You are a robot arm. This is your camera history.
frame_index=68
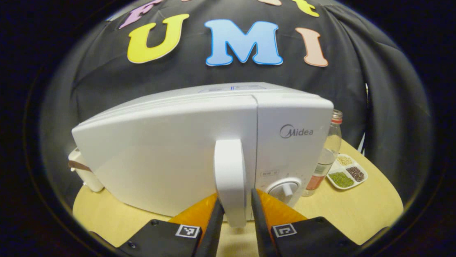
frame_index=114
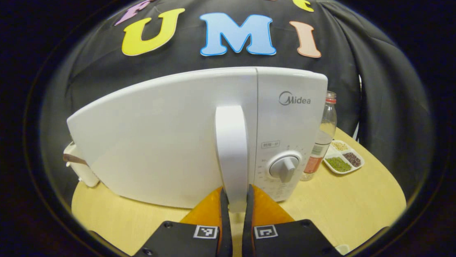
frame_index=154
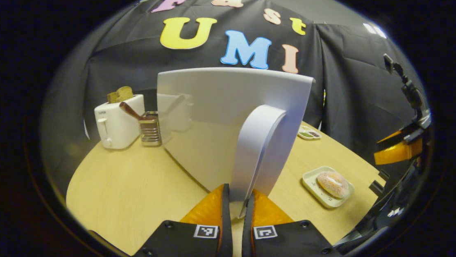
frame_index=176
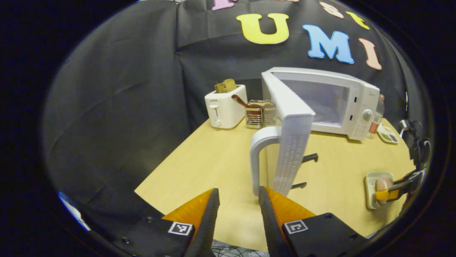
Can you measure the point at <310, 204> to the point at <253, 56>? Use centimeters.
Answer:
89.8 centimeters
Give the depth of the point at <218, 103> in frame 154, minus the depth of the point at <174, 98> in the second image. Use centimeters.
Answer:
4.9 centimeters
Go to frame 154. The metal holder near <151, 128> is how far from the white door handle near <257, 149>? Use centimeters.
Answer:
39.5 centimeters
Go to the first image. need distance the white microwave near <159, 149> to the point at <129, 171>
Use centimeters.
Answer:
8.6 centimeters
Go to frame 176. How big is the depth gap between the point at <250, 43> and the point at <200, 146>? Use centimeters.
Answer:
16.0 centimeters
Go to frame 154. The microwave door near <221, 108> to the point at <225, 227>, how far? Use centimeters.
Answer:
12.9 centimeters
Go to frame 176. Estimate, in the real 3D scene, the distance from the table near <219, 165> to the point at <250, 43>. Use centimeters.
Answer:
82.1 centimeters
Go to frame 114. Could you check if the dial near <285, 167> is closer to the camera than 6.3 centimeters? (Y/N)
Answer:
N
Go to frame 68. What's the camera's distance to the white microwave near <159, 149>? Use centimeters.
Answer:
11.8 centimeters
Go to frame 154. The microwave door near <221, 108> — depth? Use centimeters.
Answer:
14.4 centimeters
